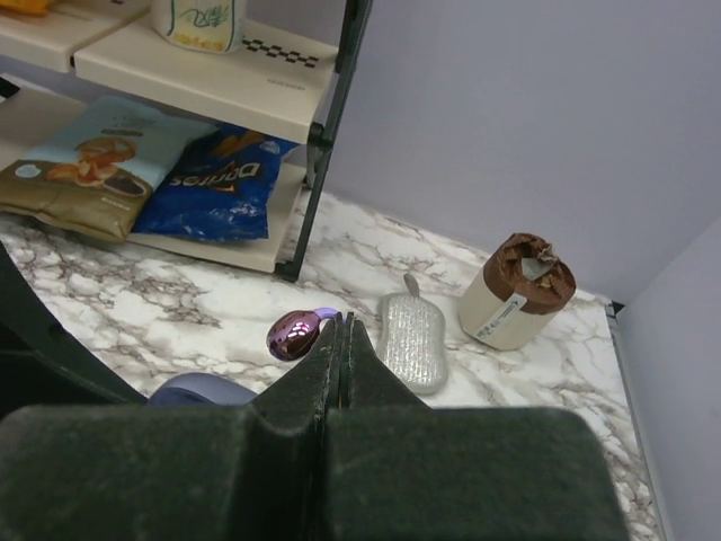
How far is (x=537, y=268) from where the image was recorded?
57.2cm

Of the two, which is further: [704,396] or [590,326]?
[590,326]

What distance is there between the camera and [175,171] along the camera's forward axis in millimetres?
613

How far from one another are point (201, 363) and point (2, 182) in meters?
0.335

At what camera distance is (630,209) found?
26.51 inches

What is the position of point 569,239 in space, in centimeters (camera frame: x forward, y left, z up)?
(73.2, -34.2, 5.5)

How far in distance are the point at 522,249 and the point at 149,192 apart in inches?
18.94

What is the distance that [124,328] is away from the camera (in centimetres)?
48.8

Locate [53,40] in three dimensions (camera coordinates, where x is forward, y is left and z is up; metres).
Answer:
(0.417, 0.296, 0.222)

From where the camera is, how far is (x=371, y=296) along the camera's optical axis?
0.624 meters

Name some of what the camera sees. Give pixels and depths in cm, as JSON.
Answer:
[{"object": "glossy purple earbud", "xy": [295, 336], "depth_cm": 13.9}]

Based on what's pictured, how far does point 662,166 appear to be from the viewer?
0.621m

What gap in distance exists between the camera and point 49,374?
0.521 feet

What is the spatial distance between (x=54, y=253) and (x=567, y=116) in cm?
68.8

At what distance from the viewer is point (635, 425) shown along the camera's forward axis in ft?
1.998

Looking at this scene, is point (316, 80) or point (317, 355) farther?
point (316, 80)

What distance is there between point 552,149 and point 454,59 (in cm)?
19.3

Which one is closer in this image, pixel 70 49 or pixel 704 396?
pixel 70 49
